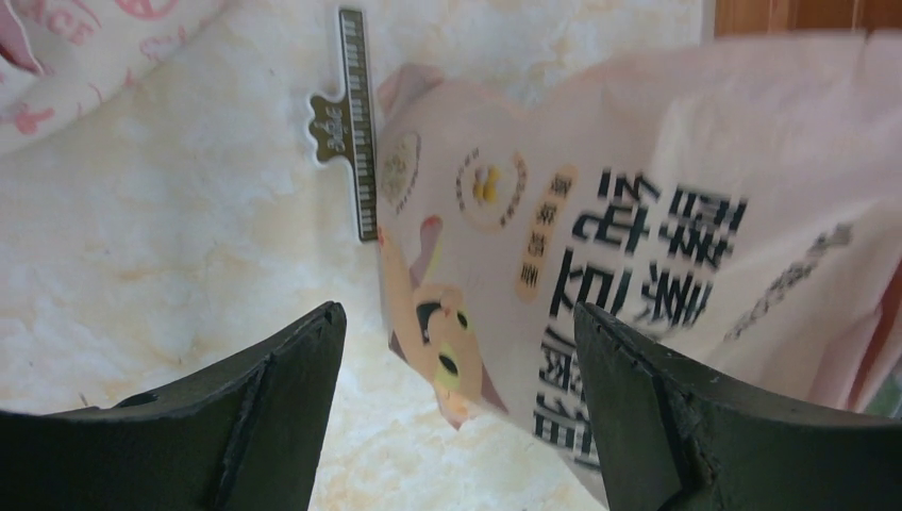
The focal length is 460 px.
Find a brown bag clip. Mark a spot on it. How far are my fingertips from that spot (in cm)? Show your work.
Where the fingertips would meet: at (458, 315), depth ≈ 14.9 cm
Brown bag clip: at (355, 118), depth ≈ 29.1 cm
Forward = object depth − fingertip depth = 29.1 − 14.9 = 14.2 cm
Right of the fingertips ≈ -6.5 cm
Down from the fingertips ≈ -10.6 cm
Distance = √(forward² + right² + down²) = √(14.2² + (-6.5)² + (-10.6)²) = 18.9 cm
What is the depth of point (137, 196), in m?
0.268
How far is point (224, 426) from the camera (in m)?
0.074
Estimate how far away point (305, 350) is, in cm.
11.2
